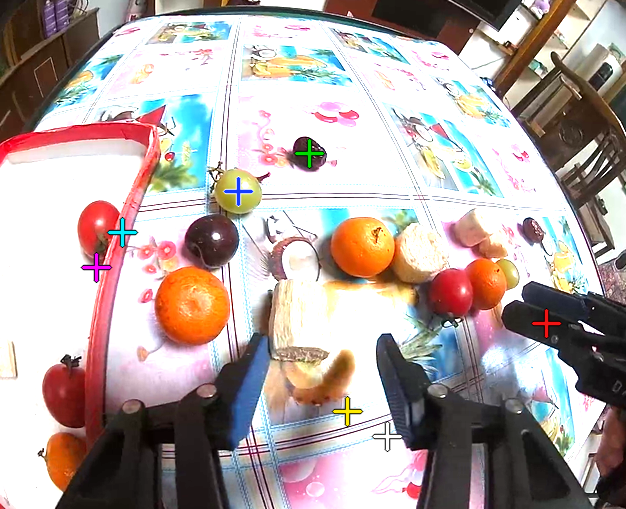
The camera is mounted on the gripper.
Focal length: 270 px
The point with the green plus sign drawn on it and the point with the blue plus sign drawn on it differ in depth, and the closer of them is the point with the blue plus sign drawn on it.
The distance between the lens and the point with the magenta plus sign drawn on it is 118 mm.
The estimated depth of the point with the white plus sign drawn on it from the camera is 118 mm.
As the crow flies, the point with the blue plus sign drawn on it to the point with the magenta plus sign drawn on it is 96 mm.
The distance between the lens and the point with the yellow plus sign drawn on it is 122 mm.
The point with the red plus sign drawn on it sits 101 mm from the camera.
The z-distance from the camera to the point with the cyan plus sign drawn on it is 116 mm.
